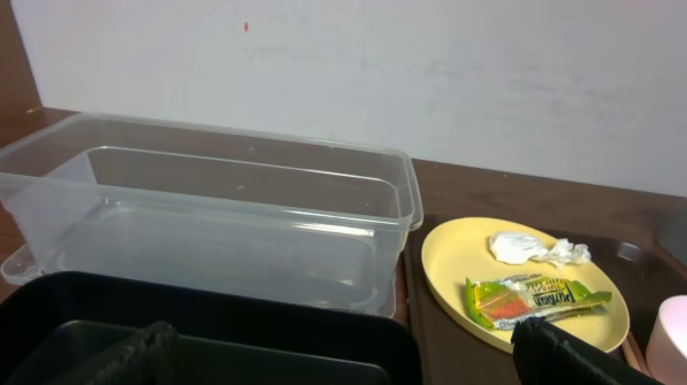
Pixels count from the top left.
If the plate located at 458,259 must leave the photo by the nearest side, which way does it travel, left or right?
right
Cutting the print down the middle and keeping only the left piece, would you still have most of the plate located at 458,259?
no
